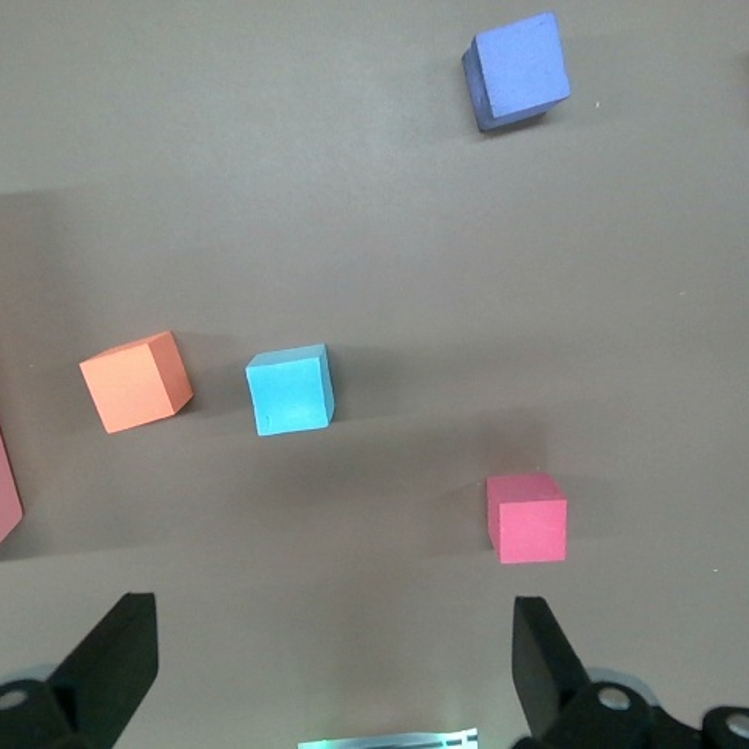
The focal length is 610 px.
Suppose the image were accidentally flipped horizontally. Would the blue block located at x=515, y=63 then show up to the left or right of the orange cube located at x=138, y=381?
left
Taking rightward in the camera view as positive, is the sideways position of the orange cube located at x=138, y=381 minus that of the gripper negative or positive?
negative
Should a stitched panorama frame go on the right or left edge to reveal more space on the blue block located at x=515, y=63's side of the gripper?
right
